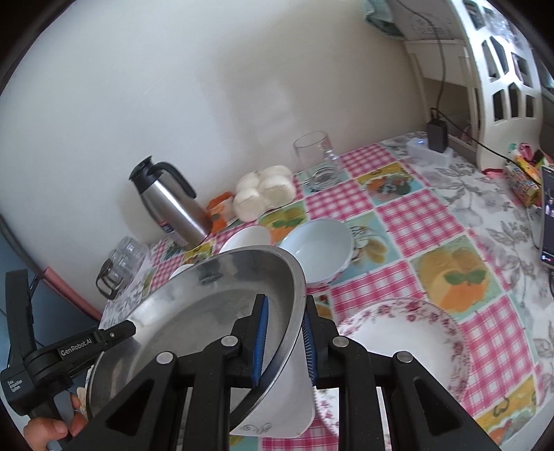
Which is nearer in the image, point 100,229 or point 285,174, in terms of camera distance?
point 285,174

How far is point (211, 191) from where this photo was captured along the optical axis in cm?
63.9

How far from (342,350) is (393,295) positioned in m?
0.223

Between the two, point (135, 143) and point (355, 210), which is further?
point (135, 143)

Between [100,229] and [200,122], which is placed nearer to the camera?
[200,122]

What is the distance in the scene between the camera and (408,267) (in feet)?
0.867

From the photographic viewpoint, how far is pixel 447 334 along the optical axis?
0.559 feet

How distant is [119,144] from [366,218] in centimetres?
73.1

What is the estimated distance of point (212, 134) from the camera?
516 millimetres

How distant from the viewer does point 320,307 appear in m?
0.294

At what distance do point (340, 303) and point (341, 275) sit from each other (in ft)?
0.155

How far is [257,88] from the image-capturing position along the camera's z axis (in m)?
0.441

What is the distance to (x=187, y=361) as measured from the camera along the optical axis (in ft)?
0.223

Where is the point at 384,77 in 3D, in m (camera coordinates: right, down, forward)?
(0.289, -0.465, 0.403)

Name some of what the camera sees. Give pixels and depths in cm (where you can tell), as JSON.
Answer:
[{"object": "glass mug", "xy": [315, 158]}, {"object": "floral plate", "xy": [405, 342], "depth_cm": 20.1}, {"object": "pale blue bowl", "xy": [317, 248], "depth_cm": 32.7}]

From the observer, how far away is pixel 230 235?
1.689 ft

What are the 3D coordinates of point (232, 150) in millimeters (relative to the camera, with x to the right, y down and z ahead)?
(-139, -268, 557)

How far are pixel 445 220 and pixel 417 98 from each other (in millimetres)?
455
